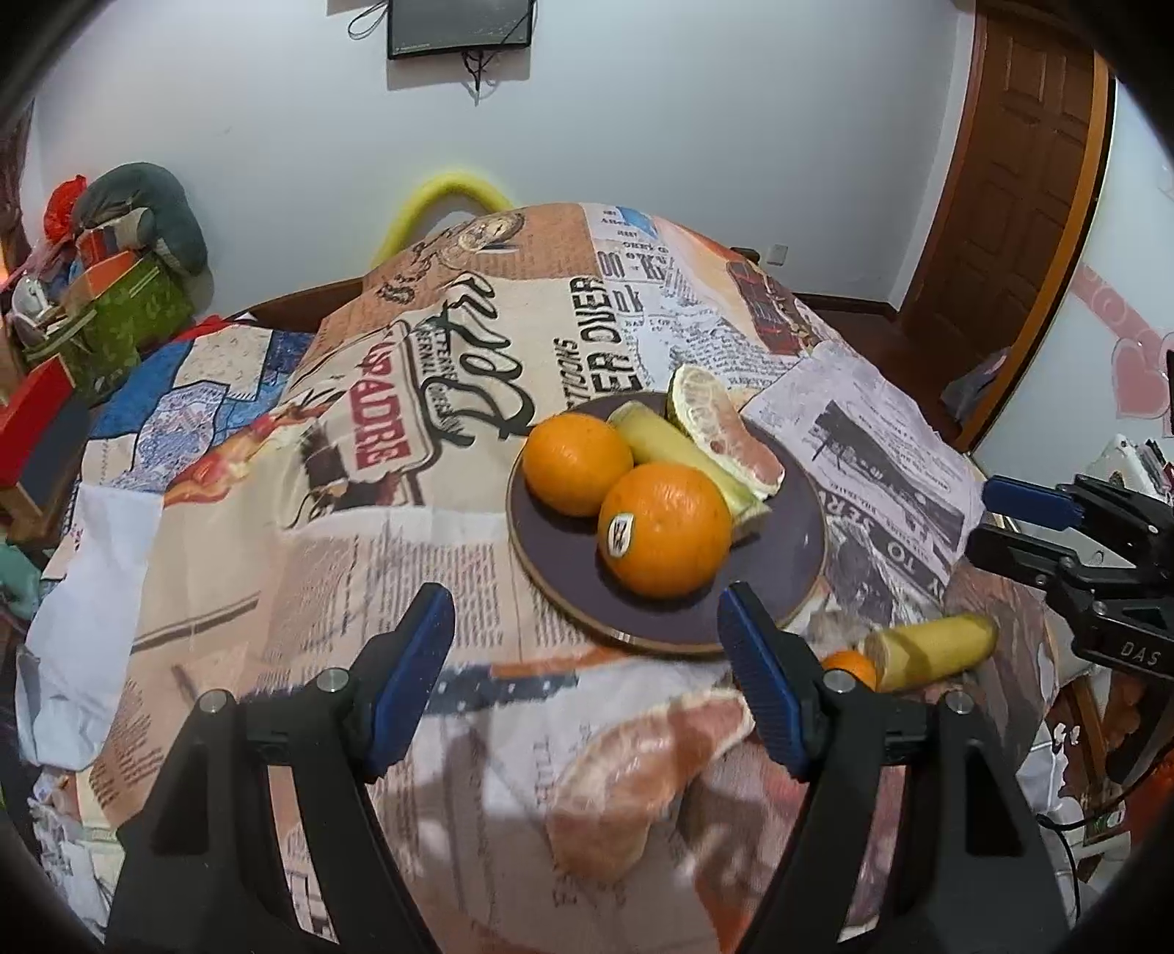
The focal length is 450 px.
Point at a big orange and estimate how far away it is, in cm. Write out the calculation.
Pixel: (666, 528)
Edges: (664, 462), (664, 598)
Apparent size = 598 − 462 = 136 px
Physical size ≈ 6.5 cm
Distance from the camera = focal length × physical size ÷ apparent size = 450 × 6.5 ÷ 136 = 21.5 cm
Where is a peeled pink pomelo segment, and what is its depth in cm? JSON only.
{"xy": [629, 773], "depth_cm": 14.7}
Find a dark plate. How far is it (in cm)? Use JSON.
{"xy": [780, 561], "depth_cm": 24.7}
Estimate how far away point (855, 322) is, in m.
1.828
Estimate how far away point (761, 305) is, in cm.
51.1
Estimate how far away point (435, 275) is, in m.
0.519
